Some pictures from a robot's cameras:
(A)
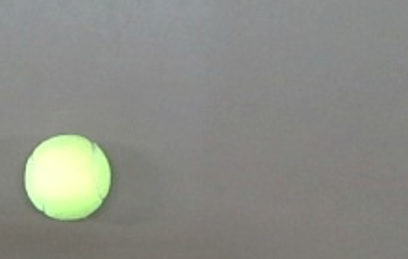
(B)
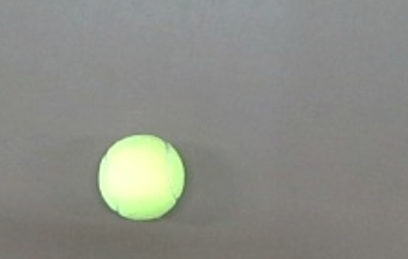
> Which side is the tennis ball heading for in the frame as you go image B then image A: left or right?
Left
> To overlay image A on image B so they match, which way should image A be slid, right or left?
Right
